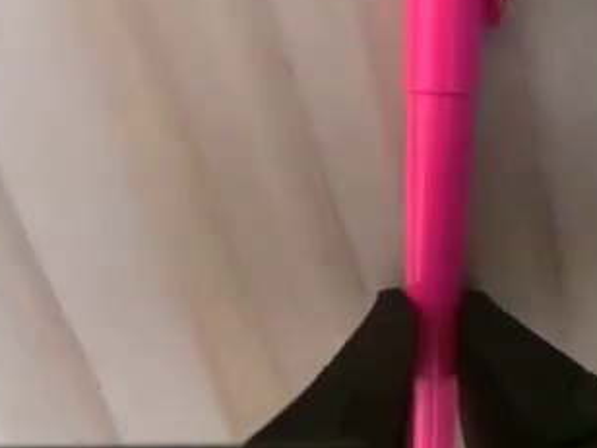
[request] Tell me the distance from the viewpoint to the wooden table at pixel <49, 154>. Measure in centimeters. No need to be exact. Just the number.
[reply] 11
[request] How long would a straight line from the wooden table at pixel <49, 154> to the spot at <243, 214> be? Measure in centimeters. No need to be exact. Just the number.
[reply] 4
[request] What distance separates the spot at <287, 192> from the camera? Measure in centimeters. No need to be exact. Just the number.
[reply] 11
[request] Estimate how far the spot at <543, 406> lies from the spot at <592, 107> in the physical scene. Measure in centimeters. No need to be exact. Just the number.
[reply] 5
